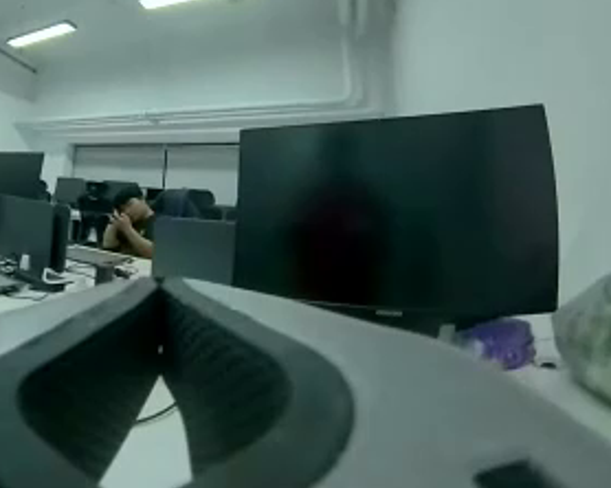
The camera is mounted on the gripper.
(1) Is the point at x=115, y=126 less than 5.6m away from where the picture was taken?
Solution: yes
(2) Tell me how far into the scene the point at x=396, y=161 sits, measured from the camera. Roughly is fine.
Solution: 0.7m
(3) The point at x=275, y=62 to the point at x=396, y=161, how far? Roughly is fine.
Solution: 3.3m
(4) How far from the camera would you say the point at x=361, y=150 is? Roughly is fine.
Solution: 0.7m
